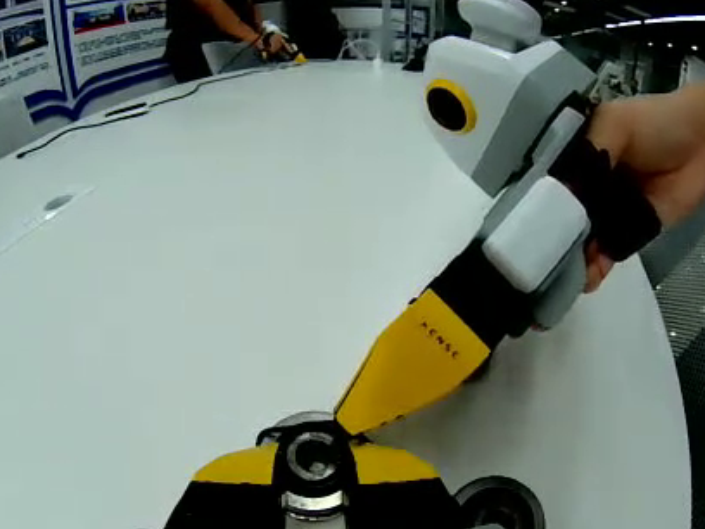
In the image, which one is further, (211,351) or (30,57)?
(30,57)

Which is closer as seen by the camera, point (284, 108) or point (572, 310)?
point (572, 310)

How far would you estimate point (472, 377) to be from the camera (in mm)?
173

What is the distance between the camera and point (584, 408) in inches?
6.08

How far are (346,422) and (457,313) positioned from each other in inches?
1.90

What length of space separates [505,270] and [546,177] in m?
0.031

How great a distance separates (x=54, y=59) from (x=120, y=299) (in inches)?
84.75

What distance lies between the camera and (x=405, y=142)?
1.515ft

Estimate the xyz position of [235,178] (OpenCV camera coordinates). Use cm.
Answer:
(-11.7, -8.9, 35.3)

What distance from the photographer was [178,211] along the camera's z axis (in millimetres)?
298

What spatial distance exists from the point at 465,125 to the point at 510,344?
0.119 m

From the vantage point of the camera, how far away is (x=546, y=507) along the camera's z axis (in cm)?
11.5

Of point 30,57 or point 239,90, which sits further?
point 30,57

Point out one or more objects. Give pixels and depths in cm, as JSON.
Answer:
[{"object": "metal wheel", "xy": [310, 455], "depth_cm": 12.5}]

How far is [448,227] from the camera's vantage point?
0.289 metres

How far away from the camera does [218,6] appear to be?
103.3 cm

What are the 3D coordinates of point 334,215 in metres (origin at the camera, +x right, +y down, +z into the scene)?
(-0.014, -0.040, 0.296)

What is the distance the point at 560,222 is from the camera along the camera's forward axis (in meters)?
0.092
